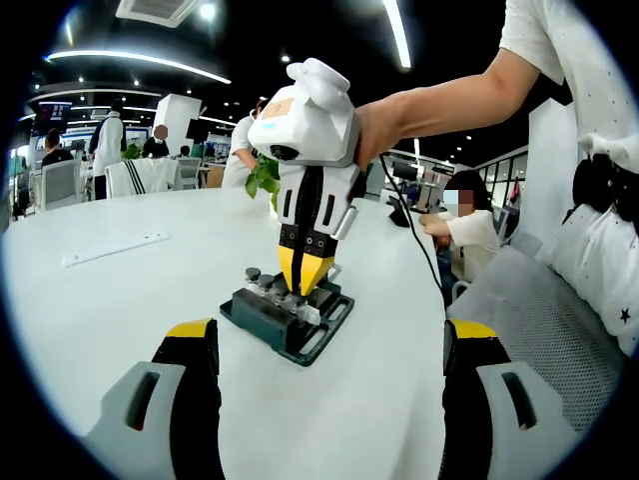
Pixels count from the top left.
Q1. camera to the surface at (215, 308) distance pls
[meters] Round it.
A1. The depth is 0.24 meters.

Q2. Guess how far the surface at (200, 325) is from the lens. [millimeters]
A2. It's about 86 millimeters away.

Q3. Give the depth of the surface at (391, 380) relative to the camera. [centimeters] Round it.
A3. Looks like 18 centimeters.

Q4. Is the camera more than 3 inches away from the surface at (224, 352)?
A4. yes

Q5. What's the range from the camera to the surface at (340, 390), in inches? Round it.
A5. The surface at (340, 390) sits about 7 inches away.

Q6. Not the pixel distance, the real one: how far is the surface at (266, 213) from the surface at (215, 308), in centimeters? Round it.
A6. The distance is about 56 centimeters.

